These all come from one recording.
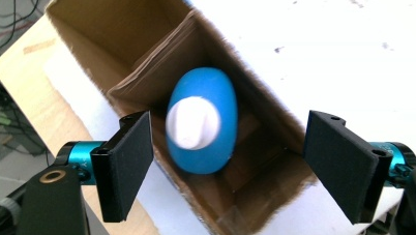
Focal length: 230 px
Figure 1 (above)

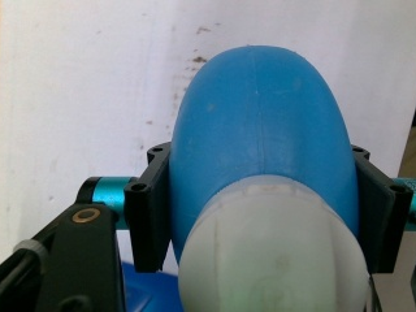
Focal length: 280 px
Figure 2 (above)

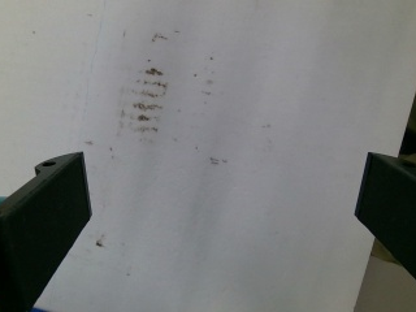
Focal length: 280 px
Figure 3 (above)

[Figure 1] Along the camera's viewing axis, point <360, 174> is seven centimetres out.
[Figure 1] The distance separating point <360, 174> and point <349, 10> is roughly thirty-three centimetres.
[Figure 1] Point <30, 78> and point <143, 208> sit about thirty-one centimetres from each other.
